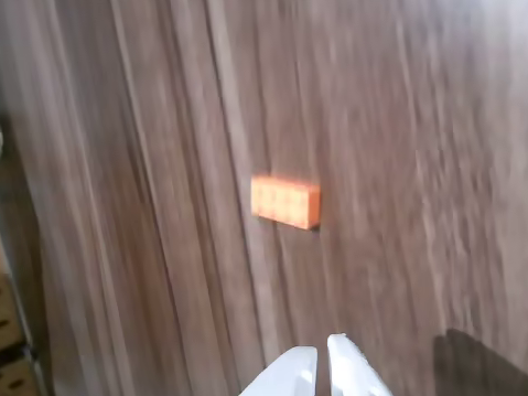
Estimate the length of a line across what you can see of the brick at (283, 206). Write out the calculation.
Physical span ~ 1.9 cm
Opposite edges: (280, 222), (290, 179)
Span in pixels = sqrt((290 - 280)**2 + (222 - 179)**2) = 44 px
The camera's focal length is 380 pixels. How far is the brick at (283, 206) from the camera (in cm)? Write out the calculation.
Depth = focal length * physical span / span in pixels = 380 * 1.9 / 44 = 16.4 cm
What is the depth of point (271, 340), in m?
0.191
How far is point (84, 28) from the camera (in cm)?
25.8
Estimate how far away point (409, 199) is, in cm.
13.4
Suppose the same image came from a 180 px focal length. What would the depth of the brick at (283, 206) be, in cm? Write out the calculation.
Depth = focal length * physical span / span in pixels = 180 * 1.9 / 44 = 7.8 cm
